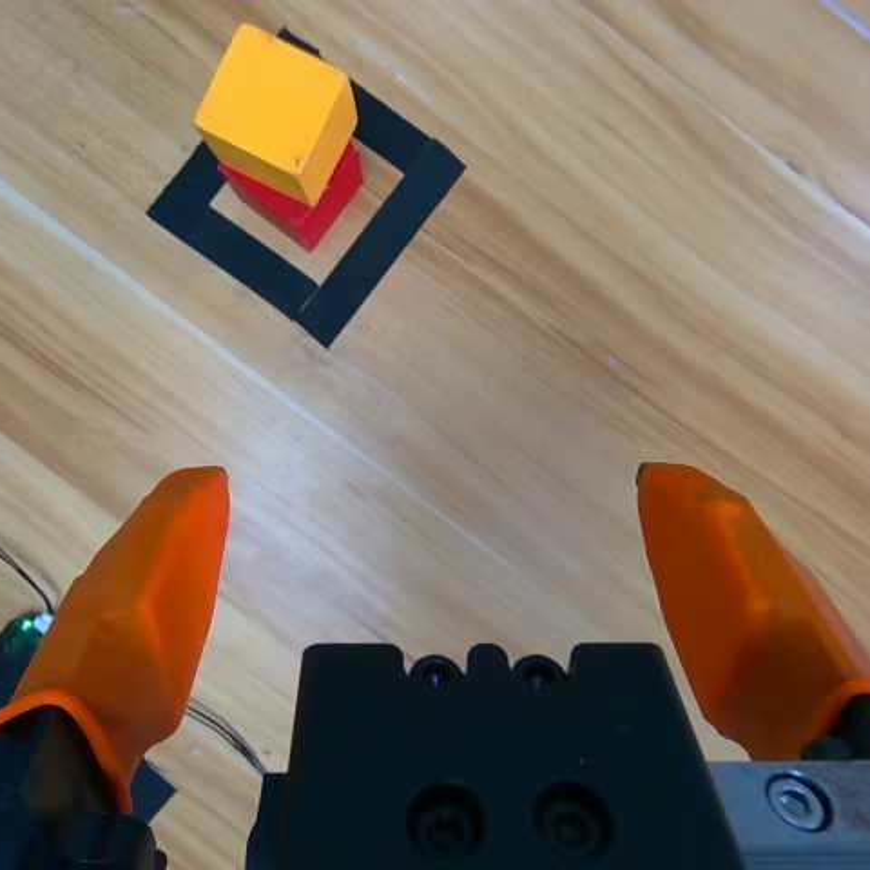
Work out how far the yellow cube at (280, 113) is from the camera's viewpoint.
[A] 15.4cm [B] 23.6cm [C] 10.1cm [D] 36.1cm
B
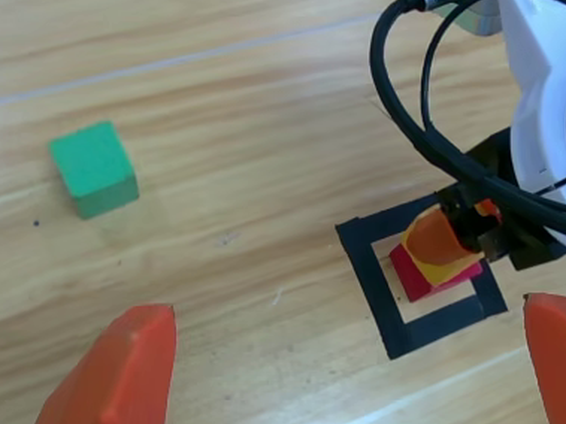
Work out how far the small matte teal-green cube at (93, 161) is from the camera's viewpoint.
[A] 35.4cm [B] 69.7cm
A
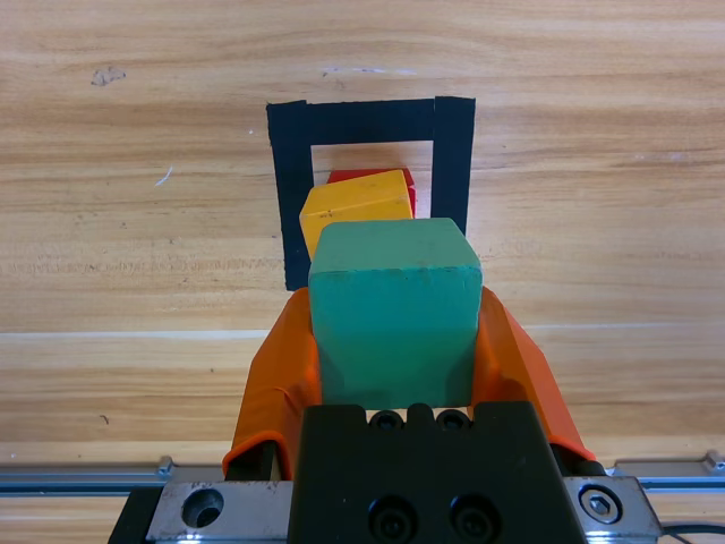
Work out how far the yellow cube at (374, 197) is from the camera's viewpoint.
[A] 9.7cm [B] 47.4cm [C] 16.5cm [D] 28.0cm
C
